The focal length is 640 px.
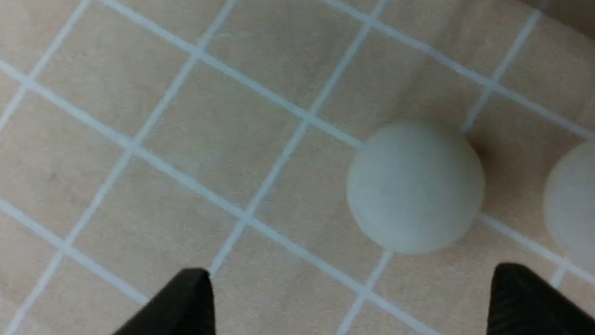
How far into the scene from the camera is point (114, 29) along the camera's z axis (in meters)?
0.237

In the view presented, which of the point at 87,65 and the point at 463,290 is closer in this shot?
the point at 463,290

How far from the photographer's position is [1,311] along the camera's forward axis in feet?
0.736

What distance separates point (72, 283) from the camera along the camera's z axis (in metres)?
0.222

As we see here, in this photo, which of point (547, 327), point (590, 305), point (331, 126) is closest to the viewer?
point (547, 327)

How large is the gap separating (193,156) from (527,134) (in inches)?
4.39

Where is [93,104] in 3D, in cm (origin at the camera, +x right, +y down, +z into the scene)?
(-7.2, -2.2, 23.3)

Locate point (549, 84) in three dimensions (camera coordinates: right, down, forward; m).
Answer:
(0.082, -0.027, 0.207)

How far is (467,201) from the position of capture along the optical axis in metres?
0.174

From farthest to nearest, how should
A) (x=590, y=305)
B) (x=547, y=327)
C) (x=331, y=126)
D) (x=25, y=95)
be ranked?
(x=25, y=95)
(x=331, y=126)
(x=590, y=305)
(x=547, y=327)

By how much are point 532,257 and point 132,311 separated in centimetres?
13.0

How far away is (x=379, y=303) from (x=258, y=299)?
0.039m

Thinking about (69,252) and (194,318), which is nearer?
(194,318)

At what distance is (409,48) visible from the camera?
217mm

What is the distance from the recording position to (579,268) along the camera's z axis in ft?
0.645

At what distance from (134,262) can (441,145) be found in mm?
110

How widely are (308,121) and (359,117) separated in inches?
0.68

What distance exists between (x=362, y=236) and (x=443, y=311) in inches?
1.35

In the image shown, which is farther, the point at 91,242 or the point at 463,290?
the point at 91,242

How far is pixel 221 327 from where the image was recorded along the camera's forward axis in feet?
0.692

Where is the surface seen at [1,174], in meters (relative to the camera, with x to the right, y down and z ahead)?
(-0.104, 0.002, 0.234)

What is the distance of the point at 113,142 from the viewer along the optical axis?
0.751 feet

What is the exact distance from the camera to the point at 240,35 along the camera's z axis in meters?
0.228
